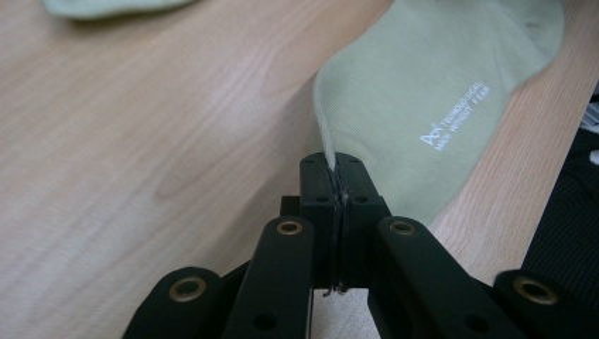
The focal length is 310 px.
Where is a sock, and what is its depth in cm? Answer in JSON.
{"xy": [413, 88], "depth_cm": 13.5}
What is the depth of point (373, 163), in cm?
11.3
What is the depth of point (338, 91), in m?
0.126
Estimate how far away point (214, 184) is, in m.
0.116
